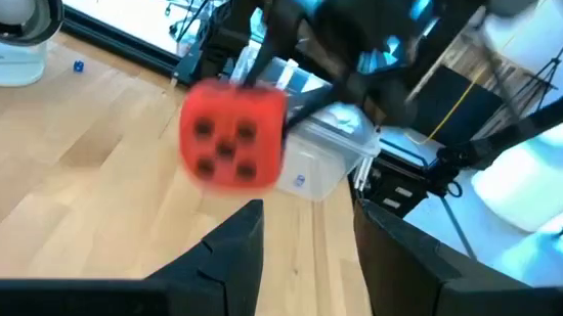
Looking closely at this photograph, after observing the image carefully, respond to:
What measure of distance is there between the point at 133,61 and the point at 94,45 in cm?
7.8

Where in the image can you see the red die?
[233, 136]

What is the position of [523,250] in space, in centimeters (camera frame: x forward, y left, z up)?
(301.7, -219.9, -83.7)

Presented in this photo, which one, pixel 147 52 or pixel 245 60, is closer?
pixel 245 60

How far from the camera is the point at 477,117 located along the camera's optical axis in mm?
3537

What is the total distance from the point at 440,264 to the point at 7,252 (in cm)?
40.0

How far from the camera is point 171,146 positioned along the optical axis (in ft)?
1.764

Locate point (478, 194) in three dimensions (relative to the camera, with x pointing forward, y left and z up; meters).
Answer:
(3.377, -2.001, -0.375)

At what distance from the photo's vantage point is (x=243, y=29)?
0.616 meters

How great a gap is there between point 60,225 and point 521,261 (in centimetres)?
346.8

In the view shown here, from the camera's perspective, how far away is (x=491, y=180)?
3.231 metres

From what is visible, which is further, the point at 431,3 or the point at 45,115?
the point at 45,115

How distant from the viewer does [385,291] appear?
83 mm

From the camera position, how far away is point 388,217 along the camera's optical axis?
0.092 meters

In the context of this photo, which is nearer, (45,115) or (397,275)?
(397,275)

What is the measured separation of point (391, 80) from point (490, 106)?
382.1 cm

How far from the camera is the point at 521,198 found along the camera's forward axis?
3.061 m

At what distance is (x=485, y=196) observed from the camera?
3.311 m
